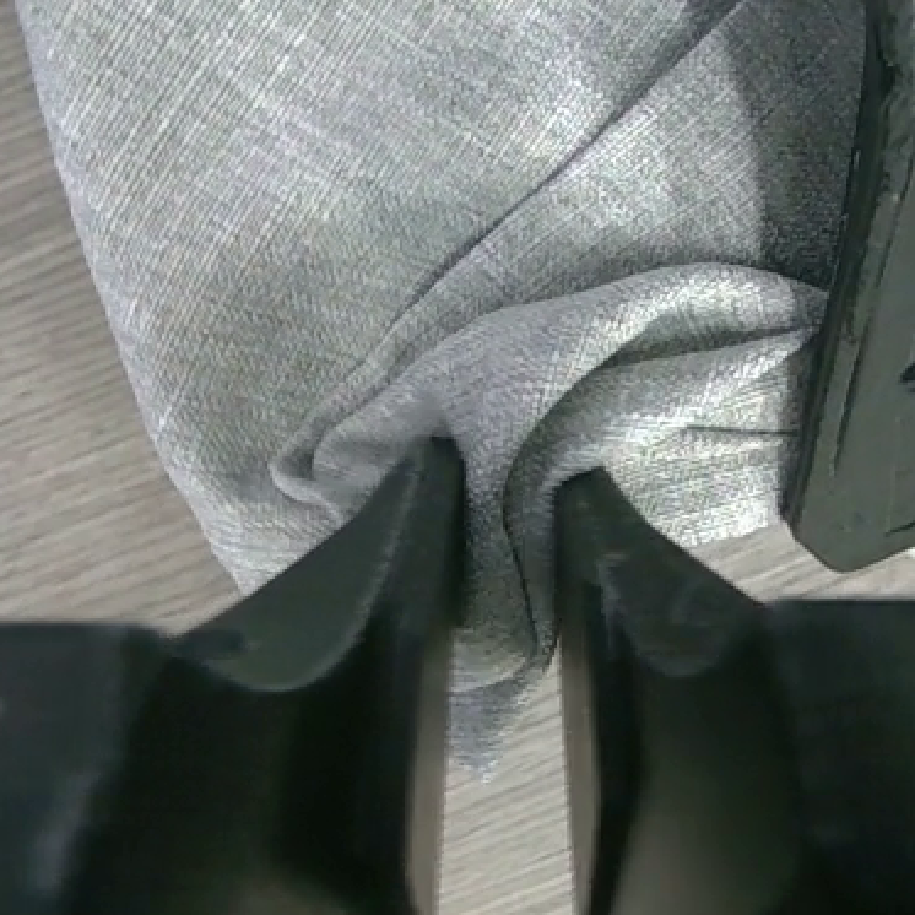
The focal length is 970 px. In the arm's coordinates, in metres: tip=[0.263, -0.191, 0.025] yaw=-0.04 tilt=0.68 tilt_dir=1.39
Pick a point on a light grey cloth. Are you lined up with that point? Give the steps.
Light grey cloth: pixel (450, 62)
Going straight down, the gripper lands at: (503, 466)
Error right in the picture ~ -0.007 m
Error up in the picture ~ 0.061 m
Picture right, in the arm's axes = (cos(yaw), sin(yaw)) = (cos(-0.04), sin(-0.04)) = (0.999, -0.040)
Picture up, in the arm's axes = (-sin(yaw), cos(yaw)) = (0.040, 0.999)
Move = error right * picture right + error up * picture up = -0.007 * (0.999, -0.040) + 0.061 * (0.040, 0.999) = (-0.005, 0.061) m
Goal = tip + move = (0.263, -0.191) + (-0.005, 0.061) = (0.258, -0.130) m
Length of the move = sqrt((-0.005)**2 + 0.061**2) = 0.061 m
Lined up (within 0.02 m)? 0.061 >= 0.02, so no
